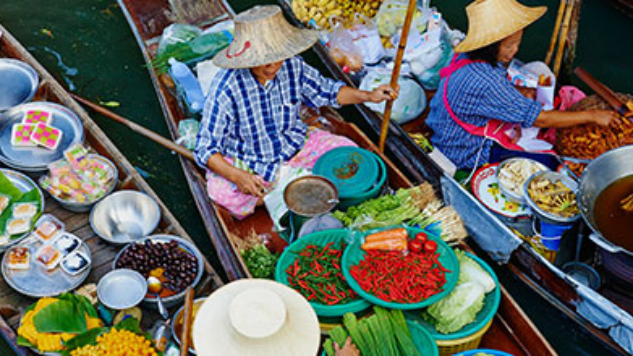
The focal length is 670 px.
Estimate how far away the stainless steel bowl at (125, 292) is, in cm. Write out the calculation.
Opposite edges: (96, 289), (147, 289)
Actual span ≈ 31.6 cm
Span in pixels = 147 − 96 = 51 px
Distance = focal length × actual span / span in pixels = 670 × 31.6 / 51 = 415.1 cm
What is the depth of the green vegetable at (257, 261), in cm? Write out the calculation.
Opposite edges: (241, 256), (278, 256)
Actual span ≈ 23.5 cm
Span in pixels = 278 − 241 = 37 px
Distance = focal length × actual span / span in pixels = 670 × 23.5 / 37 = 425.5 cm
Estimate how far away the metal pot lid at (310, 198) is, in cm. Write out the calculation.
Opposite edges: (283, 196), (339, 196)
Actual span ≈ 36.1 cm
Span in pixels = 339 − 283 = 56 px
Distance = focal length × actual span / span in pixels = 670 × 36.1 / 56 = 431.9 cm
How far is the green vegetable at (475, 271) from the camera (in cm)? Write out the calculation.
Opposite edges: (455, 251), (496, 287)
Actual span ≈ 31.9 cm
Span in pixels = √((496 − 455)² + (287 − 251)²) = 55 px
Distance = focal length × actual span / span in pixels = 670 × 31.9 / 55 = 388.6 cm
